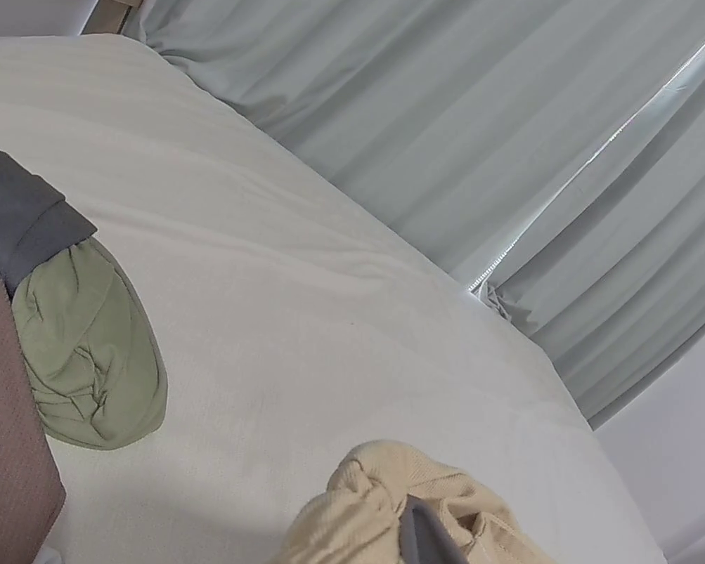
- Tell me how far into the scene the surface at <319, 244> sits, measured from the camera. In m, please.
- Judging by eye, the surface at <319, 244> is 0.64 m from the camera.
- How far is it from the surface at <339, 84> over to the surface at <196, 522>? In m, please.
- Between the surface at <339, 84> and the surface at <196, 522>, the distance is 1.10 m.
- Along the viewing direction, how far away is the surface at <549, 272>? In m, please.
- From the lens, the surface at <549, 272> is about 1.29 m away.
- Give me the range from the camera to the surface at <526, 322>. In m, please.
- The surface at <526, 322> appears at a camera distance of 1.43 m.
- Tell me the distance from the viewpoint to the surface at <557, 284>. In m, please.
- Judging by eye, the surface at <557, 284> is 1.33 m from the camera.
